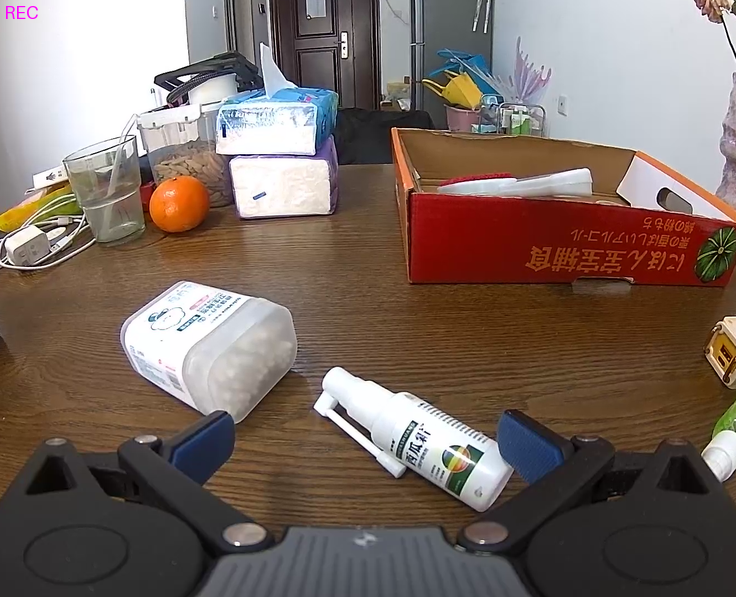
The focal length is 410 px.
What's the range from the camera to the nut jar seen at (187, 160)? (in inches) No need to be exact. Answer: Approx. 16 inches
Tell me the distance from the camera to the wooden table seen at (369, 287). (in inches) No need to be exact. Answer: Approx. 12 inches
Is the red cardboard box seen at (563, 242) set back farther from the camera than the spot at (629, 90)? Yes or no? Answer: No
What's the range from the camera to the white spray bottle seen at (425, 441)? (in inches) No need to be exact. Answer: Approx. 6 inches
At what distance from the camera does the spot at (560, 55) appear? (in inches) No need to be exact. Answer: Approx. 60 inches
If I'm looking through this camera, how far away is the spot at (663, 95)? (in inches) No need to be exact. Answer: Approx. 35 inches
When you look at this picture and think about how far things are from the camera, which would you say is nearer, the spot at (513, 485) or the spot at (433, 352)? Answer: The spot at (513, 485)
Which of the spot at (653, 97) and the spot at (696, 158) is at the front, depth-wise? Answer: The spot at (696, 158)
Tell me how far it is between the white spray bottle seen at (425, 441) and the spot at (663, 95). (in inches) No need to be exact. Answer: Approx. 52 inches
